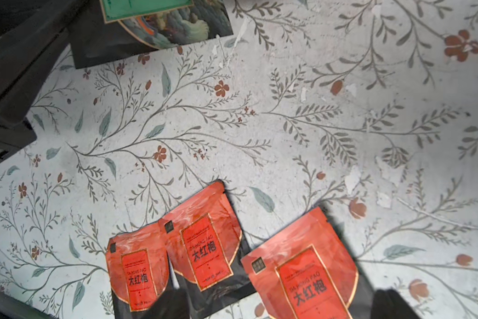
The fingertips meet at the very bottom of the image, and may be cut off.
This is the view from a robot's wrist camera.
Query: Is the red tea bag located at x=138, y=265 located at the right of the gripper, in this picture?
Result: no
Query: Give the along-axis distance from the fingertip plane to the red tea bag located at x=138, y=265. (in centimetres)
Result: 14.4cm forward.
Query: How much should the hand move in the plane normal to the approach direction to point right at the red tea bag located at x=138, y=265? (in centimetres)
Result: 13.9cm left, 15.1cm down.
